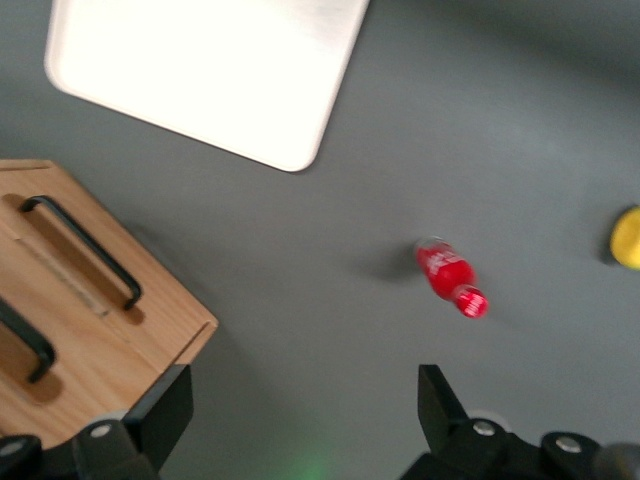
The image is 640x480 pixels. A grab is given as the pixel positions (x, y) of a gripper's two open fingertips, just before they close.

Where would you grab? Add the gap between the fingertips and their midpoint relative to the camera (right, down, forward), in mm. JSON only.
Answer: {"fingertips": [[438, 293], [489, 297]], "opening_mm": 54, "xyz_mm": [148, 58, 407]}

